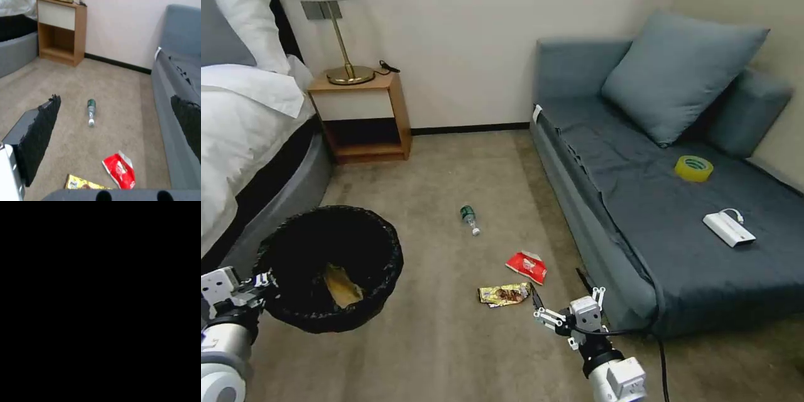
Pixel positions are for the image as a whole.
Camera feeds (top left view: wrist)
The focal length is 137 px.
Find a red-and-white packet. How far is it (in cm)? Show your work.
Location: (119, 168)
Opposite edges: (111, 178), (132, 164)
Apparent span = √((132 − 111)² + (178 − 164)²) = 25 px
Actual span ≈ 10.1 cm
Distance from the camera = focal length × actual span ÷ apparent span = 137 × 10.1 ÷ 25 = 55.3 cm
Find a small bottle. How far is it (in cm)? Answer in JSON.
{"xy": [91, 111], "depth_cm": 83.5}
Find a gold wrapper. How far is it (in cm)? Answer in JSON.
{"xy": [83, 183], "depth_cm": 53.3}
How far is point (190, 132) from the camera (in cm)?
9.9
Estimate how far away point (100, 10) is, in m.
1.49
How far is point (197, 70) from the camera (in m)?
0.77
